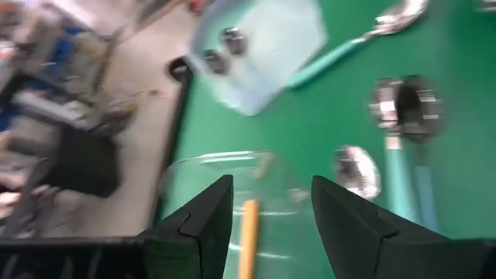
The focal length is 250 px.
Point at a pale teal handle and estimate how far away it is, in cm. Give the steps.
Location: (319, 65)
Edges: (287, 86), (361, 38)
Span in the image = sqrt((361 - 287)**2 + (86 - 38)**2) = 88 px
True span ~ 11.5 cm
Distance from the camera = focal length * true span / span in the image = 250 * 11.5 / 88 = 32.7 cm
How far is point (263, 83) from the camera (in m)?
0.364
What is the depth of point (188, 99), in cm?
54.2
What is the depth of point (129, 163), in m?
2.380
